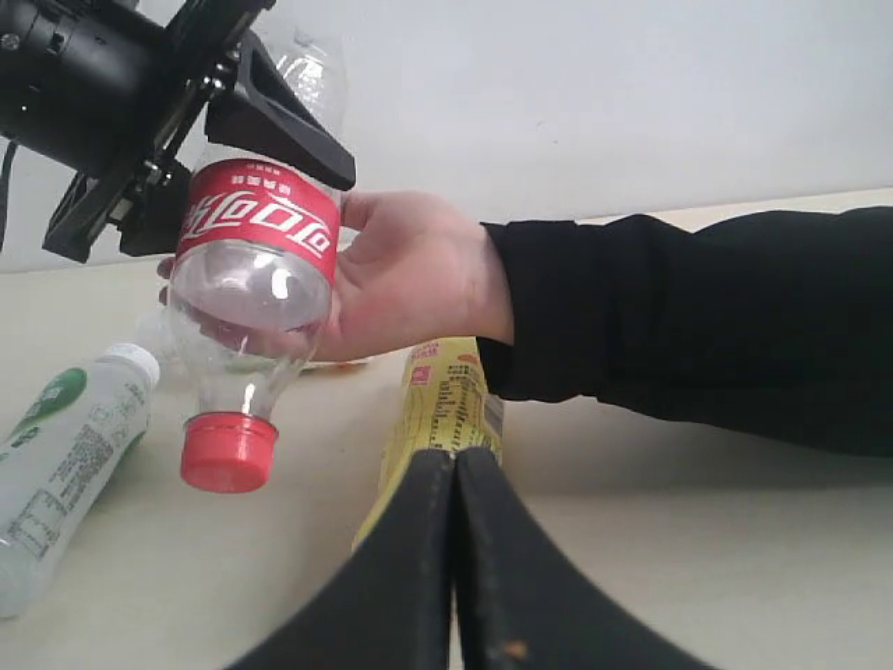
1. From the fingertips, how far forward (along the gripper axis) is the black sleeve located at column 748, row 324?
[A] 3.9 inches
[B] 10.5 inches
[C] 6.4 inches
[C] 6.4 inches
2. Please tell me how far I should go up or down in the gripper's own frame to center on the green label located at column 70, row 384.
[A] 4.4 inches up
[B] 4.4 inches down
[B] 4.4 inches down
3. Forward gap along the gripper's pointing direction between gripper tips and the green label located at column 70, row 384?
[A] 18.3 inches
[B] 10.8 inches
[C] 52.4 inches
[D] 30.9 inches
[B] 10.8 inches
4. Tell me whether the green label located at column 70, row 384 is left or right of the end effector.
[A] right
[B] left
[B] left
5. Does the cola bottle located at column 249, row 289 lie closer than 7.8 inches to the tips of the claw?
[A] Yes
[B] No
[A] Yes
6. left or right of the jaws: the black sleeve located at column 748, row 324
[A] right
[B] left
[A] right
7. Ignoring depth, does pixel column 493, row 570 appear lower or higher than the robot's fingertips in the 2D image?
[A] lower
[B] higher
[A] lower
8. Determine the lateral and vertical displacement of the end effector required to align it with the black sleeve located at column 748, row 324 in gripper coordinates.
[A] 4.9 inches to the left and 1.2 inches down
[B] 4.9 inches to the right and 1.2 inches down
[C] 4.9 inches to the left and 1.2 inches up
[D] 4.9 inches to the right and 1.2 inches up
[B] 4.9 inches to the right and 1.2 inches down
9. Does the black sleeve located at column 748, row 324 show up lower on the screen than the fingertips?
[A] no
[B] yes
[A] no
